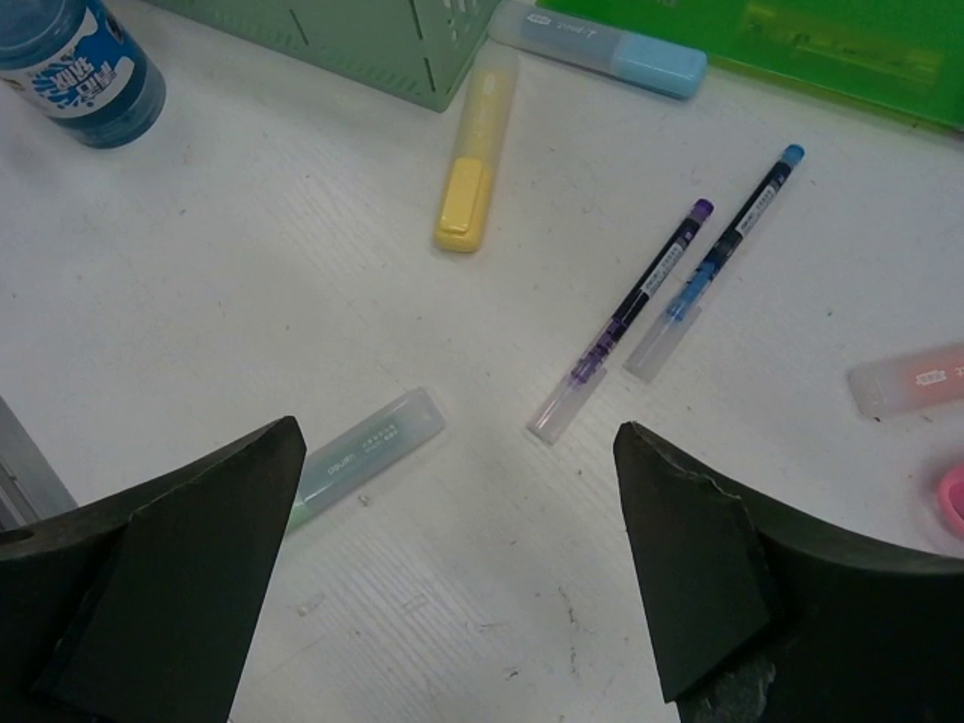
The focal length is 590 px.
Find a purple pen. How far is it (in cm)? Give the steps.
Pixel: (580, 383)
Edges: (539, 436), (711, 207)
Size in pixels = sqrt((711 - 539)^2 + (436 - 207)^2) = 286 px
True size: about 14.0 cm
Distance from the camera = focal length * true size / size in pixels = 590 * 14.0 / 286 = 28.9 cm
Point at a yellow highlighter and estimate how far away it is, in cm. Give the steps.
Pixel: (460, 226)
Edges: (455, 143), (499, 153)
Size in pixels = sqrt((499 - 455)^2 + (153 - 143)^2) = 45 px
True size: about 2.3 cm
Distance from the camera = focal length * true size / size in pixels = 590 * 2.3 / 45 = 30.2 cm
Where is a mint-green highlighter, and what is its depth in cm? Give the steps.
Pixel: (402, 425)
Edges: (340, 435), (369, 478)
Size in pixels = sqrt((369 - 340)^2 + (478 - 435)^2) = 52 px
True size: about 2.5 cm
Distance from the camera = focal length * true size / size in pixels = 590 * 2.5 / 52 = 28.4 cm
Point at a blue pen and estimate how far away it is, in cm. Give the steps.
Pixel: (674, 323)
Edges: (636, 375), (799, 146)
Size in pixels = sqrt((799 - 636)^2 + (375 - 146)^2) = 281 px
True size: about 14.2 cm
Distance from the camera = focal length * true size / size in pixels = 590 * 14.2 / 281 = 29.8 cm
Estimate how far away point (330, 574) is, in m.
0.269
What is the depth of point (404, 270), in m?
0.302
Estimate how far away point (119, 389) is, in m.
0.302
